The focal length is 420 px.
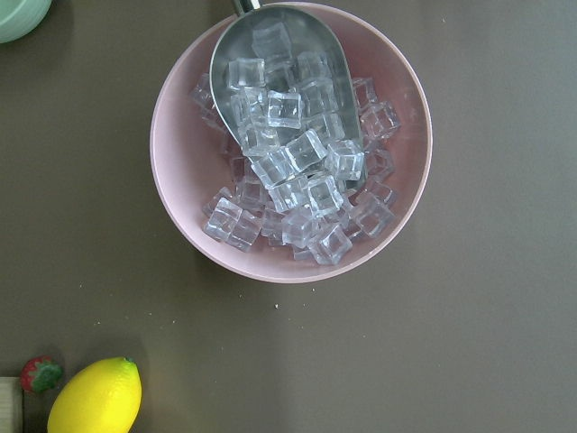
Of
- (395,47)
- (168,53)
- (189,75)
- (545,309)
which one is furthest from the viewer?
(168,53)

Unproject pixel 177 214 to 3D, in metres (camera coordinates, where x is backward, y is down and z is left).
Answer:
(-0.303, -0.001, 0.082)

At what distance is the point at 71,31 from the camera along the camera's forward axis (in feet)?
1.358

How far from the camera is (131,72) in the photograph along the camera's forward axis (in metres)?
0.408

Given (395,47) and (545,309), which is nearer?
(395,47)

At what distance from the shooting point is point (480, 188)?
1.248 ft

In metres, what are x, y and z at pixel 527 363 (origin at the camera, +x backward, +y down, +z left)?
(-0.372, 0.133, -0.213)

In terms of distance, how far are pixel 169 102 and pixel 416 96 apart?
0.180 metres

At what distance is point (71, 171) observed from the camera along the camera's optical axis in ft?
1.340

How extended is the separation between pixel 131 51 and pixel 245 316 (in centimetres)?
28.0

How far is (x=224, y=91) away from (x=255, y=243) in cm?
12.1

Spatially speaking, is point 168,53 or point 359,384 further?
point 168,53

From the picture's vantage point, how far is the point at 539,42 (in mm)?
382

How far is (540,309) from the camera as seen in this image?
0.373 metres

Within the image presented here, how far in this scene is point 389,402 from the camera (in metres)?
0.379

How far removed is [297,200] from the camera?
1.004ft

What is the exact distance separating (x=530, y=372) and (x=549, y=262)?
3.90 inches

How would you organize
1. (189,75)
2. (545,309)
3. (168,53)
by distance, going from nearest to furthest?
(189,75)
(545,309)
(168,53)

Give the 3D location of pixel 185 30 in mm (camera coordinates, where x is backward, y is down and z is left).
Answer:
(-407, -180, 102)

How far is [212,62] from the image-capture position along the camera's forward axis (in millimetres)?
292

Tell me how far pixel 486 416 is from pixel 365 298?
149mm

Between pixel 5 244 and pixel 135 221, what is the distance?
134 millimetres

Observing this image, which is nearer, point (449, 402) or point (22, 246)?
point (449, 402)
